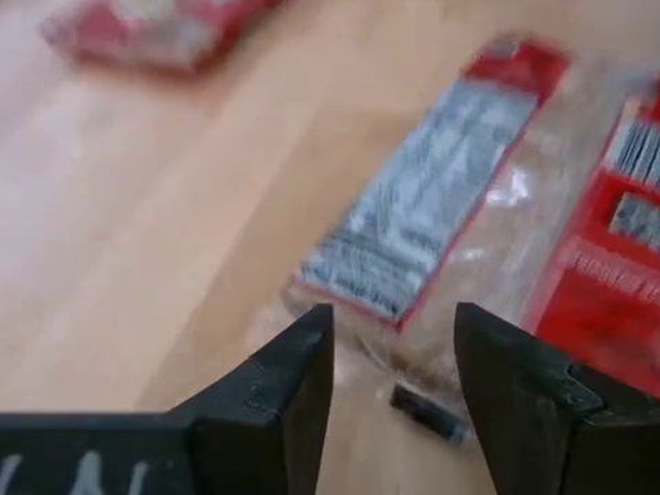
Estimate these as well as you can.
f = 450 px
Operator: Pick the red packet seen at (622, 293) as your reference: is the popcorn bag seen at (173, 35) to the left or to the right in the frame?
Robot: Left
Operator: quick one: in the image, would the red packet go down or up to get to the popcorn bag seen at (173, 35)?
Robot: Up
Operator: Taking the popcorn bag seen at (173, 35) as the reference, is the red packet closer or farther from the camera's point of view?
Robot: Closer
